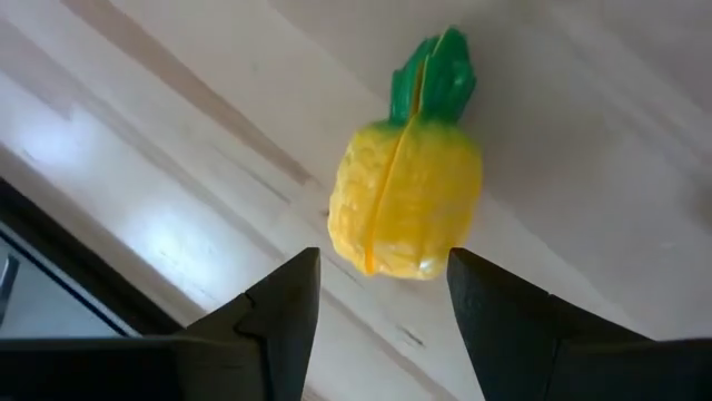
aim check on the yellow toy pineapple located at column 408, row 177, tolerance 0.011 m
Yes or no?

No

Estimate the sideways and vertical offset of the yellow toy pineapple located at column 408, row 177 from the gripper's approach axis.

0.005 m to the right / 0.026 m up

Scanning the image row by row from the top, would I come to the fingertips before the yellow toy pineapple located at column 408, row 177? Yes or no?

No

